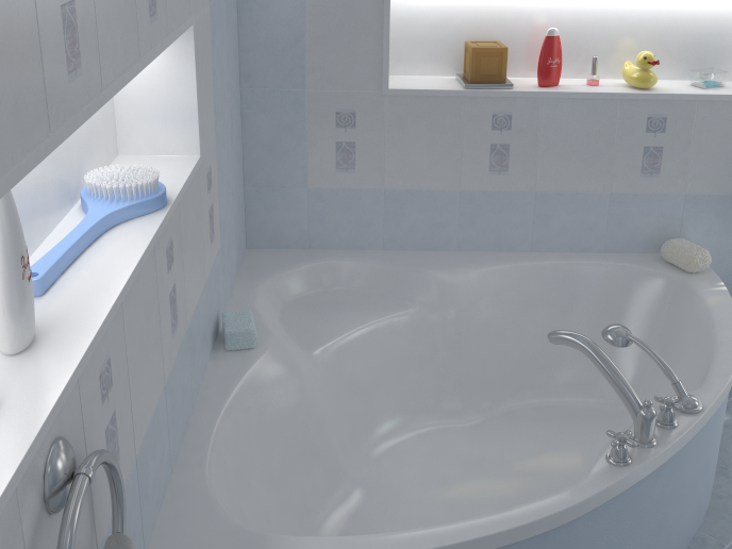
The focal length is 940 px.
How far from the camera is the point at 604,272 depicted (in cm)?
315

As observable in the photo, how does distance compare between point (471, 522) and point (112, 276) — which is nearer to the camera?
point (112, 276)

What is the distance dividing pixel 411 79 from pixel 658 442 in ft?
4.89

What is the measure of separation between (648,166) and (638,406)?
118cm

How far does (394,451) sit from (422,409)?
19cm

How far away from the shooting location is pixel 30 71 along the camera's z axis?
116 centimetres

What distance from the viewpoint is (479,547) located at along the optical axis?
1.89m

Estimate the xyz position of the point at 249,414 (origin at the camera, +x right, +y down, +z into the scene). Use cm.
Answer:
(-29, 35, 239)

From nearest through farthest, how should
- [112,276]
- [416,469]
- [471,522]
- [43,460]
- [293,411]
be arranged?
1. [43,460]
2. [112,276]
3. [471,522]
4. [293,411]
5. [416,469]

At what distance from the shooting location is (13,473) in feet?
3.71

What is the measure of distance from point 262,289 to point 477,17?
114 cm

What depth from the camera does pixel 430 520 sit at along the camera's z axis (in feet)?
8.49

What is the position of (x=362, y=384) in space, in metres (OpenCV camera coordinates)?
(-0.01, 0.33, 2.88)

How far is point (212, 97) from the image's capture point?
247 centimetres

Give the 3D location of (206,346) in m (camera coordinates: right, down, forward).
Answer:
(-0.41, 0.18, 2.47)

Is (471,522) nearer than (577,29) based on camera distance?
Yes

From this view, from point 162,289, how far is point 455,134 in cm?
141

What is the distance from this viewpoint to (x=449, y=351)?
3029 millimetres

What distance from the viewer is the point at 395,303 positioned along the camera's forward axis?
3.04m

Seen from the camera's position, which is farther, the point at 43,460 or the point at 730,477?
the point at 730,477

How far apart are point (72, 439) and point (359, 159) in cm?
186

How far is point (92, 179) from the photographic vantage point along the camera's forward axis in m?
1.92

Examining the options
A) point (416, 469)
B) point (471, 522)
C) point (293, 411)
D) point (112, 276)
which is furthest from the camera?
point (416, 469)
